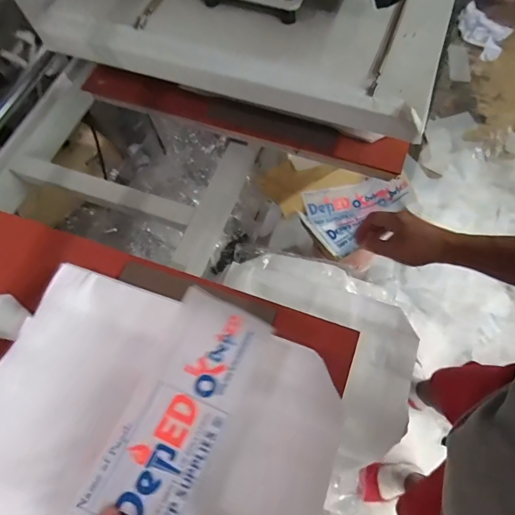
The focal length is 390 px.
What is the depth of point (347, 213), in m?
1.014
